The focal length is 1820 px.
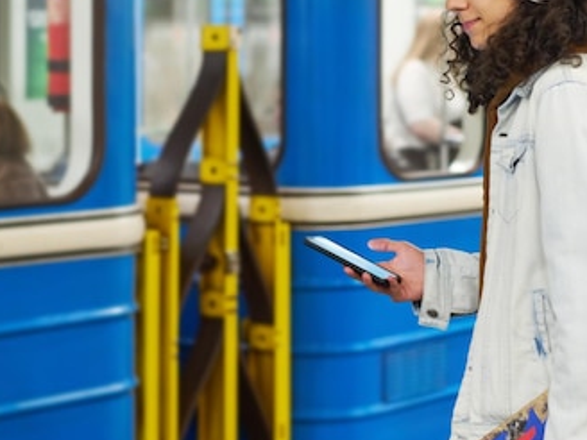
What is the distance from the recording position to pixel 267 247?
18.3 feet

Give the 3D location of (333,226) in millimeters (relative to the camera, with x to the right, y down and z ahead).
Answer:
(123, 19, 5570)

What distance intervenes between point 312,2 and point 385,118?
504mm

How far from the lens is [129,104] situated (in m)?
4.84

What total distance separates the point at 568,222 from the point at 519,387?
0.29m

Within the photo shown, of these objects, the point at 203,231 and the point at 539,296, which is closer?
the point at 539,296

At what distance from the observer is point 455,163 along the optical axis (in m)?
6.17

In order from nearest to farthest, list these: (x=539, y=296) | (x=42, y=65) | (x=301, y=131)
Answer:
(x=539, y=296) → (x=42, y=65) → (x=301, y=131)

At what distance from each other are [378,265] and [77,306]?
69.9 inches

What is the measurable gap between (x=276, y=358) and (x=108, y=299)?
956 millimetres

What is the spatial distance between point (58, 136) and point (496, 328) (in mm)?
2239

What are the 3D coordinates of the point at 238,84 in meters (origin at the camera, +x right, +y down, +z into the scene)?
(-0.16, -0.39, 5.27)

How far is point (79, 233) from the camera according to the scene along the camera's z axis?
4.64m

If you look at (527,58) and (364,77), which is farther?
(364,77)

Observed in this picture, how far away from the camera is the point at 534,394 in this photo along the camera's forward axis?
2741 mm

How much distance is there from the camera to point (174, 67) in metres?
6.12

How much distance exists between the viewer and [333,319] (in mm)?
5642

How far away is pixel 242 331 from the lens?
18.5 feet

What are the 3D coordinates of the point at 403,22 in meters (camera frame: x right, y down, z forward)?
(0.36, -0.65, 5.95)

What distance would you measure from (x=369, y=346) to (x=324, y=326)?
0.17m

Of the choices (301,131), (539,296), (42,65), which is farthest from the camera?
(301,131)

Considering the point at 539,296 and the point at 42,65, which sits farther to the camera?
the point at 42,65

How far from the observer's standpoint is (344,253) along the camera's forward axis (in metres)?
2.98
